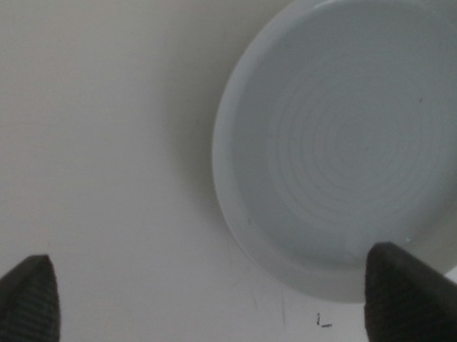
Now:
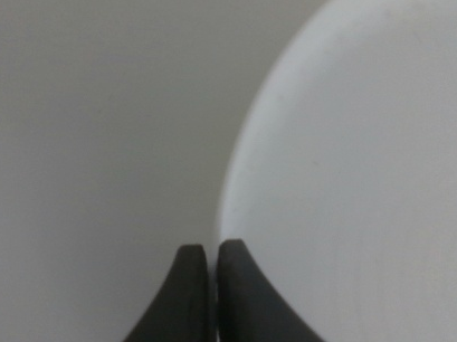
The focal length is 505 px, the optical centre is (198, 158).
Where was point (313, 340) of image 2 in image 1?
on the gripper
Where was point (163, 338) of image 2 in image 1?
on the gripper
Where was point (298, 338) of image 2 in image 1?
on the gripper
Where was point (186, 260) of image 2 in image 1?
on the gripper
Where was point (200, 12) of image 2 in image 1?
out of view
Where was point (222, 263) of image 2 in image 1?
on the gripper
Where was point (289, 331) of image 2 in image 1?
on the gripper
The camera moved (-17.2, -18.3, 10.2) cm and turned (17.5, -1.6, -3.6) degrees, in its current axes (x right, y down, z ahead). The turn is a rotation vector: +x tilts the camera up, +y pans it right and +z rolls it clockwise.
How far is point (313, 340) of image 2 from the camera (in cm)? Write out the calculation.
Match in image 1: it moves with the camera, so can't triangulate
Estimated depth ≈ 7.8 cm
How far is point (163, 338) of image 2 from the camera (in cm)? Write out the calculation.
Match in image 1: it moves with the camera, so can't triangulate
Estimated depth ≈ 7.9 cm
